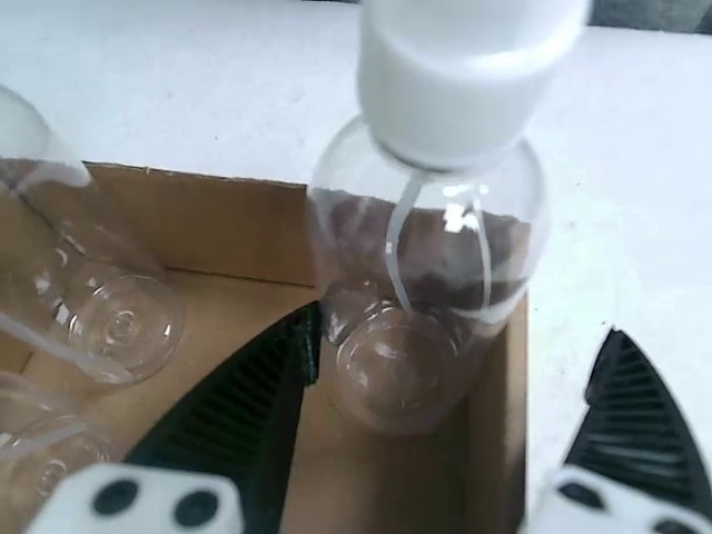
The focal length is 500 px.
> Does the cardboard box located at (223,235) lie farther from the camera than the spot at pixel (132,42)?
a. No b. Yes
a
